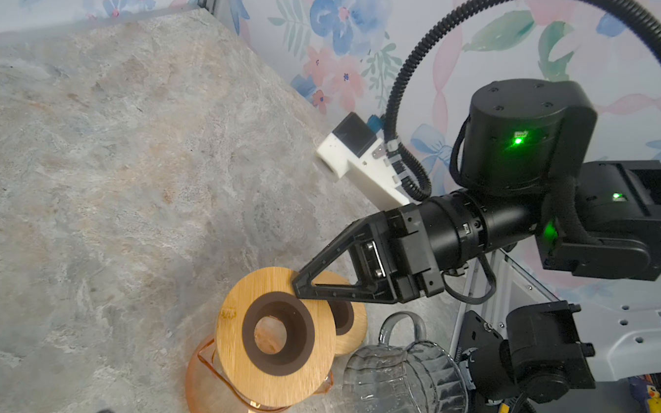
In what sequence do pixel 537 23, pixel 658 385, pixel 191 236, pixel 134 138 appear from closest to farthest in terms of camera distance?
pixel 191 236
pixel 134 138
pixel 537 23
pixel 658 385

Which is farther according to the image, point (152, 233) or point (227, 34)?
point (227, 34)

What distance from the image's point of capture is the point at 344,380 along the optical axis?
14.40 inches

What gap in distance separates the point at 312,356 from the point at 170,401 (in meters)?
0.146

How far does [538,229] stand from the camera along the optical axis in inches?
11.62

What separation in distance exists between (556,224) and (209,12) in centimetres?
74.8

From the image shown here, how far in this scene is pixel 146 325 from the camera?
297mm

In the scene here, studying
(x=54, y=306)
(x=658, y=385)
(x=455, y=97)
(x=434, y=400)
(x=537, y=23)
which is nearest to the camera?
(x=54, y=306)

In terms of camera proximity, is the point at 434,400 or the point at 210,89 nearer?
the point at 434,400

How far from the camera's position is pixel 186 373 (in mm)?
292

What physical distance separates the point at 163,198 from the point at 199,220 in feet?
0.170

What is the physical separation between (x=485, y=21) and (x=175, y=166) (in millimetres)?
509

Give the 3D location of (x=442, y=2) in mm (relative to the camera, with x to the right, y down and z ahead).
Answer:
(170, -297, 586)

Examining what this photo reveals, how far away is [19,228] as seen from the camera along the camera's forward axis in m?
0.284

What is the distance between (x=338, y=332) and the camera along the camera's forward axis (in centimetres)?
38.0

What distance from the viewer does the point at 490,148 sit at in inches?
9.79

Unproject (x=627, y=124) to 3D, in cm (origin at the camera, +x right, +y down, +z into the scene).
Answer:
(42.3, -10.7, 56.5)

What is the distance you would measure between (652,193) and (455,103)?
0.395 metres

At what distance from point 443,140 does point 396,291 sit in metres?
0.478

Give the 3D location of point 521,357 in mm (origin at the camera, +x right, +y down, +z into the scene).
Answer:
(211, 161, 395)

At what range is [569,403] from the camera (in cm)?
55.9

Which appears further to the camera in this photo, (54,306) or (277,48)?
(277,48)

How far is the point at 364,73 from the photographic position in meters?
0.682
